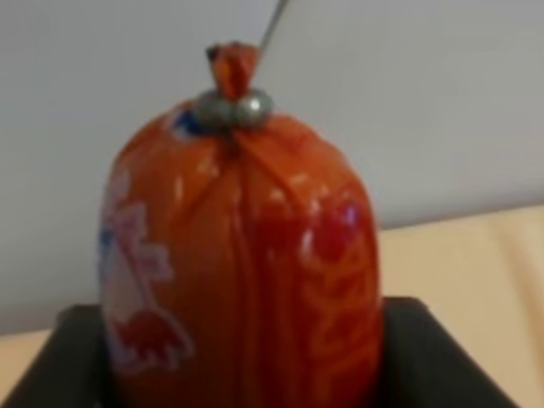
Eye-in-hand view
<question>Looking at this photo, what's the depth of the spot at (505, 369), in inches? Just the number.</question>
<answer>24.3</answer>
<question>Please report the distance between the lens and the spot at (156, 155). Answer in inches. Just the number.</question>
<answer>3.9</answer>
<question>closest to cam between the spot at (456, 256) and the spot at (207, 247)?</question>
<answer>spot at (207, 247)</answer>
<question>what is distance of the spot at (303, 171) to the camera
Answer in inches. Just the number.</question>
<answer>3.9</answer>
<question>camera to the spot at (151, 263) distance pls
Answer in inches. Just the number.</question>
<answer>3.8</answer>
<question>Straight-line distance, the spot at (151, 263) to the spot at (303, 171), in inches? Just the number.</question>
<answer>0.6</answer>
